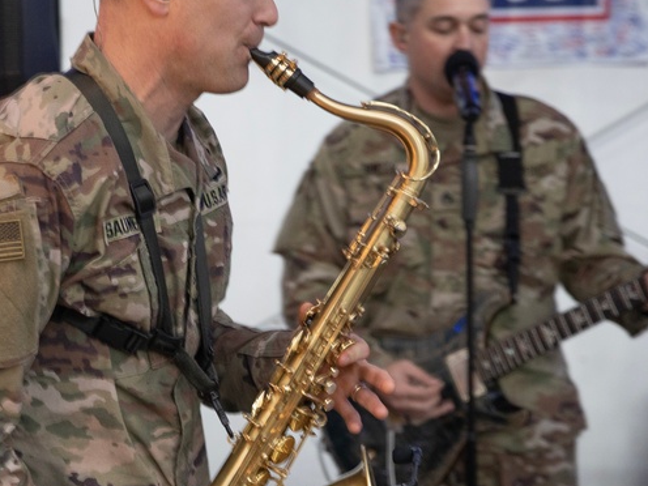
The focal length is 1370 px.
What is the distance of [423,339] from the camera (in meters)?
3.78

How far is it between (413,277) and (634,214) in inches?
68.6

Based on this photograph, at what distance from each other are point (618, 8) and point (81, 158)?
353 centimetres

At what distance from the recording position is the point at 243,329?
252 cm

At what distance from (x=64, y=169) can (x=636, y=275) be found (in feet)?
7.12

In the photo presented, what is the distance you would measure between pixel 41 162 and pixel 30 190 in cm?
5

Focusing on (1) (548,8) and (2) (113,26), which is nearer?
(2) (113,26)

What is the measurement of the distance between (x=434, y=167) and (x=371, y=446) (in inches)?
48.0

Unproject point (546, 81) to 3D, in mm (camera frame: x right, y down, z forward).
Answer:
(804, -584, 5054)

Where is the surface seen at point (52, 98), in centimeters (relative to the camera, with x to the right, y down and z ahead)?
(-42, -23, 212)

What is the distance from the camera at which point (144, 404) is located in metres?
2.19

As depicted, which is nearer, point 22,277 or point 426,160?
point 22,277

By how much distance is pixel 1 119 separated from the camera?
2062mm

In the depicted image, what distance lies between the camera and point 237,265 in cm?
455

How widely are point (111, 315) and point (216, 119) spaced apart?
7.98 ft

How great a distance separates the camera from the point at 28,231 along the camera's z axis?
1924 mm

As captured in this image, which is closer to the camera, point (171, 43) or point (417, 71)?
point (171, 43)

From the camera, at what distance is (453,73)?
360cm

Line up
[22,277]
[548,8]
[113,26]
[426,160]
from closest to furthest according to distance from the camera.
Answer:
[22,277], [113,26], [426,160], [548,8]

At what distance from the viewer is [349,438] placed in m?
3.81

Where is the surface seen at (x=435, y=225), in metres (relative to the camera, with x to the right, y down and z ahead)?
(0.31, -0.05, 3.81)

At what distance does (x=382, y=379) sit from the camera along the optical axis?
2.39 m

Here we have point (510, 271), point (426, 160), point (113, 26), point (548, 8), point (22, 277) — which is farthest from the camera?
point (548, 8)
